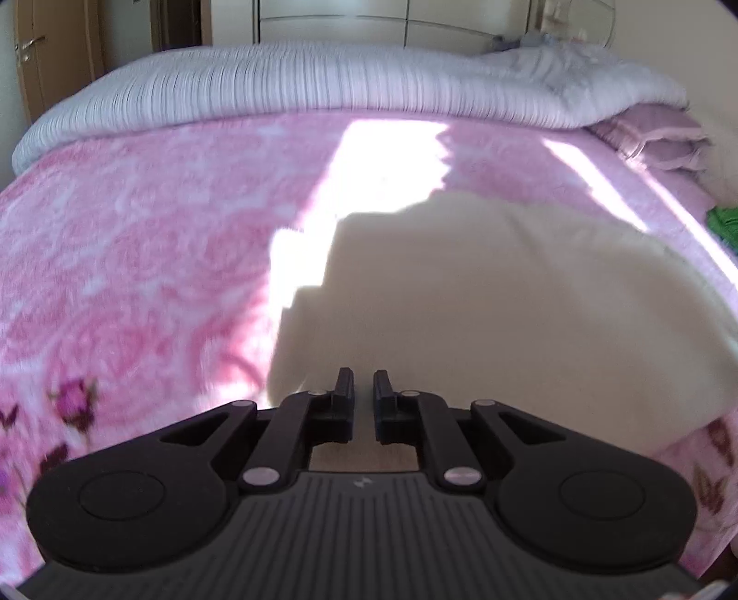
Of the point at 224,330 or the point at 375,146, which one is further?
the point at 375,146

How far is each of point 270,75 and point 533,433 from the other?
720 mm

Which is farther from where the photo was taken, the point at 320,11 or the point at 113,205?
the point at 320,11

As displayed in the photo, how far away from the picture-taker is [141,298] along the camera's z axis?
0.239 metres

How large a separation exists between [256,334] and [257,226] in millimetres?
140

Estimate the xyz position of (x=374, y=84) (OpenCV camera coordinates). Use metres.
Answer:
(0.011, -0.420, 0.586)

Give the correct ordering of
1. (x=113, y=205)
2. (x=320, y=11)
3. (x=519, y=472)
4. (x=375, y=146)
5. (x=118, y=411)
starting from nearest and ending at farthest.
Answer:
(x=519, y=472)
(x=118, y=411)
(x=113, y=205)
(x=375, y=146)
(x=320, y=11)

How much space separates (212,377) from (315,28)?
171.8 cm

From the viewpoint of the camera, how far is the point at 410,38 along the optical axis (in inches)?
53.63

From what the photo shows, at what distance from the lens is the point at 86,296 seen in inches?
9.21

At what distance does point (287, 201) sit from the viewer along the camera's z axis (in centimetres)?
35.9

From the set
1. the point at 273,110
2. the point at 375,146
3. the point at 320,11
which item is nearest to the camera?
the point at 375,146

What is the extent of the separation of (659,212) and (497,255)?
506 millimetres

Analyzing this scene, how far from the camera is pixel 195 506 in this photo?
0.047m

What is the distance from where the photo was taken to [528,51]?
2.819 ft

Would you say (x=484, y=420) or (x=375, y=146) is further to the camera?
(x=375, y=146)

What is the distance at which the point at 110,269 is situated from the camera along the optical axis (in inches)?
10.35

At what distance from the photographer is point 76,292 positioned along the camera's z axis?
0.237m

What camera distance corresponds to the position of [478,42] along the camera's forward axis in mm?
1392

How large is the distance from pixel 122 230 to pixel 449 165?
0.432 m

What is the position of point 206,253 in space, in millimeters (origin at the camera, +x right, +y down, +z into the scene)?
(-146, -40, 287)

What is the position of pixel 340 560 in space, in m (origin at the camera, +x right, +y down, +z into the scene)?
(-0.004, 0.039, 0.040)

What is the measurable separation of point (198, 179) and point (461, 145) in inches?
16.28
